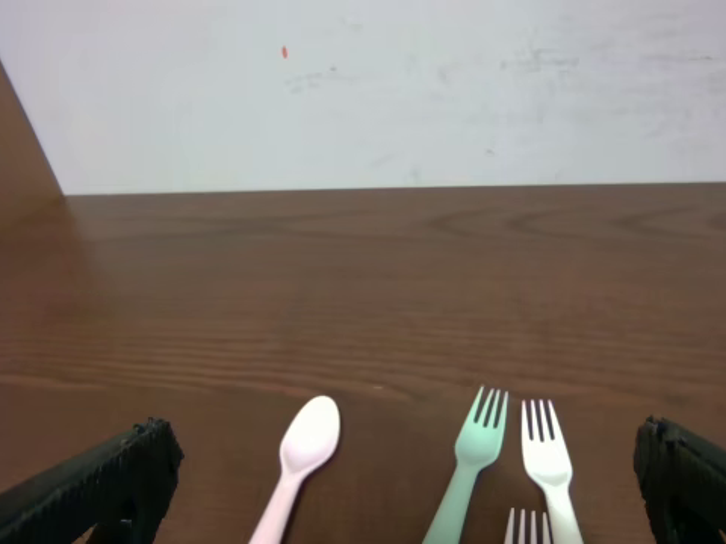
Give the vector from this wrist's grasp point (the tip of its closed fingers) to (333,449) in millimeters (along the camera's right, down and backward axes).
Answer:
(-24, 71, -197)

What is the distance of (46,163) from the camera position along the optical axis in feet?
2.234

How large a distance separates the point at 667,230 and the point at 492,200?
0.610 feet

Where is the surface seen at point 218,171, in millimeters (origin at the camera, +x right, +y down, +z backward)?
(-183, -129, -645)

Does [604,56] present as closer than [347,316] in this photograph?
No

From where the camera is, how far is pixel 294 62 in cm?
55.4

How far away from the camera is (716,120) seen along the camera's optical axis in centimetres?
50.4

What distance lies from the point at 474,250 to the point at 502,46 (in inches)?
8.66

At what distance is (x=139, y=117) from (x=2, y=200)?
19.2 centimetres

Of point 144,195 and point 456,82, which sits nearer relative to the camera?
point 456,82

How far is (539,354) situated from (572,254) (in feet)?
0.482

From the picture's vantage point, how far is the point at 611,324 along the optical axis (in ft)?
1.184

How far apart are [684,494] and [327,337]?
0.323 meters

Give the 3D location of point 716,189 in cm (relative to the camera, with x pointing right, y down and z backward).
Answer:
(40.6, -9.5, -53.1)

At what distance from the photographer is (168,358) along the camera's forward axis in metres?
0.386

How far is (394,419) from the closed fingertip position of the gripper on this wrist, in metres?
0.224

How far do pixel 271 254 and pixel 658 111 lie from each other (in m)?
0.443

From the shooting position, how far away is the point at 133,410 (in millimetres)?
345

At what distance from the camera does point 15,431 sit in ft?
1.116

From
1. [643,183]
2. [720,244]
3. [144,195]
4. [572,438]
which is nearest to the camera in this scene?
[572,438]

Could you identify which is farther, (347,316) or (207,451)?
(347,316)

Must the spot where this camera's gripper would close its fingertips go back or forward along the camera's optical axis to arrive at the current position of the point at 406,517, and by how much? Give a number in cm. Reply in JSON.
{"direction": "forward", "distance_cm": 16.0}

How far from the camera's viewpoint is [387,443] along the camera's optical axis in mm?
295

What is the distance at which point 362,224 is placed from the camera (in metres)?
0.543

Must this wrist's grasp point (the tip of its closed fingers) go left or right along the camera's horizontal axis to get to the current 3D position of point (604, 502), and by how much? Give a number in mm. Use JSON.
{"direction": "right", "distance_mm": 120}

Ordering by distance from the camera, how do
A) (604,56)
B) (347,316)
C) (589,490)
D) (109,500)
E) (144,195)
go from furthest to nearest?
(144,195) > (604,56) > (347,316) > (589,490) > (109,500)

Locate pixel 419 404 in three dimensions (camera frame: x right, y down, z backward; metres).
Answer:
(0.037, 0.086, -0.319)
